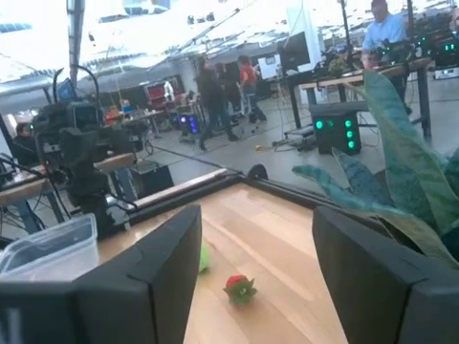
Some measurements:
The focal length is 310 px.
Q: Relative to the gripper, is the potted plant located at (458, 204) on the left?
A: Nope
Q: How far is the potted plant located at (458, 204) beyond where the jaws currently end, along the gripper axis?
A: ~0.06 metres
